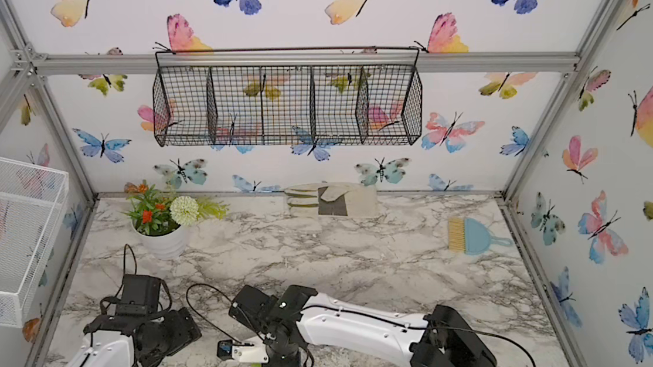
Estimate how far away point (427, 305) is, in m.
1.02
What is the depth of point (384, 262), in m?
1.09
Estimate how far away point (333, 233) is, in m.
1.16
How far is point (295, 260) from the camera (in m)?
1.10
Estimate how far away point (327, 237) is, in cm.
114.5
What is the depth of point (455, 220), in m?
1.17
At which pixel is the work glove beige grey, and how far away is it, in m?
(351, 199), 1.226 m
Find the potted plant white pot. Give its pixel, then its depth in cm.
(173, 243), 104.7 cm
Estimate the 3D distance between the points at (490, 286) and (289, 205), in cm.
54.0
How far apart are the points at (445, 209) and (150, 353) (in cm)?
85.9
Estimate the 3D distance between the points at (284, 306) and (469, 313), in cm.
55.4
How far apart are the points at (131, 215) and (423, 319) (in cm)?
70.3
